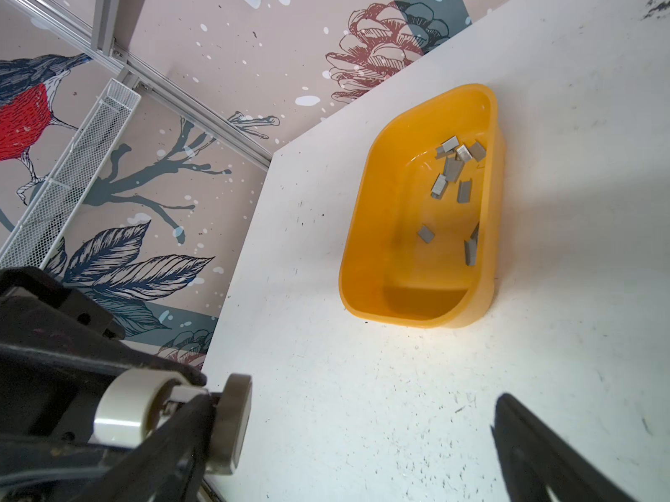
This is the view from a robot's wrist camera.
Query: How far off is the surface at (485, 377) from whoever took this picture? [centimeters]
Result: 24.0 centimeters
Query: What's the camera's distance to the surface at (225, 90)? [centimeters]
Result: 70.8 centimeters
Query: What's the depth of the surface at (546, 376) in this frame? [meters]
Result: 0.209 meters
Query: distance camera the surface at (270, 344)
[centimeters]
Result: 50.4 centimeters
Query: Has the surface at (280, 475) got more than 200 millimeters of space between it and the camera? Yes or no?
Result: yes
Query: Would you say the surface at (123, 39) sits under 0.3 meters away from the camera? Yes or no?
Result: no
